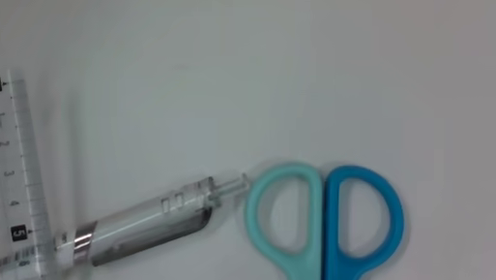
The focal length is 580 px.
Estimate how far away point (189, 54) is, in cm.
21.7
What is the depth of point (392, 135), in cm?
20.7
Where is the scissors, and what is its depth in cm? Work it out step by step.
Location: (323, 274)
Opposite edges: (257, 248), (396, 248)
Size in the image = 396 - 257 = 139 px
Real size: about 4.6 cm
Distance = focal length * real size / size in the image = 580 * 4.6 / 139 = 19.2 cm
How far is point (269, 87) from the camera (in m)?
0.213
